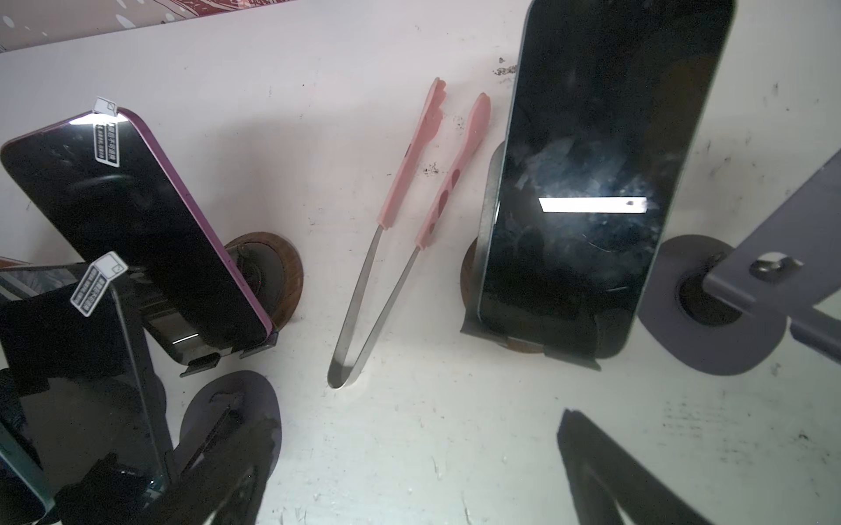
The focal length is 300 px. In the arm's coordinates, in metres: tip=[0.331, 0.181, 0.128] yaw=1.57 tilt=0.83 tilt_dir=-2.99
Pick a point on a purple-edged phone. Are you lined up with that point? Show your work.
Purple-edged phone: pixel (92, 168)
Where the gripper would land if lowered straight down: (445, 398)
Error right in the picture ≈ -0.166 m
Error up in the picture ≈ 0.107 m
Picture right, in the arm's axes = (cos(yaw), sin(yaw)) = (cos(1.57), sin(1.57)) = (0.001, 1.000)
Picture up, in the arm's axes = (-sin(yaw), cos(yaw)) = (-1.000, 0.001)
Move = error right × picture right + error up × picture up = -0.166 × (0.001, 1.000) + 0.107 × (-1.000, 0.001) = (-0.107, -0.166) m
New position = tip + move = (0.331, 0.181) + (-0.107, -0.166) = (0.224, 0.015) m
Length of the move = √((-0.107)² + (-0.166)²) = 0.197 m
Lined up (within 0.02 m)? 0.197 ≥ 0.02, so no
